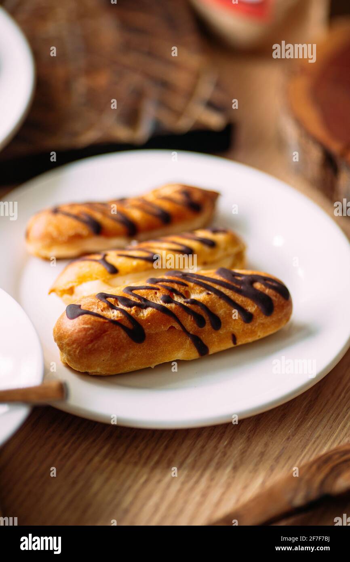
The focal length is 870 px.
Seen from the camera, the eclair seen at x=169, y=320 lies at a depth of 45.8 cm.
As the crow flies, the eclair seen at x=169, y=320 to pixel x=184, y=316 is 0.9 cm.
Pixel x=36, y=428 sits 45.6 cm from the camera.
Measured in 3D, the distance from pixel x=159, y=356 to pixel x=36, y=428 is 7.4 cm.
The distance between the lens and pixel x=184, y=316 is 46.1 cm.
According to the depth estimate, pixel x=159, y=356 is 45.6 cm from the camera.
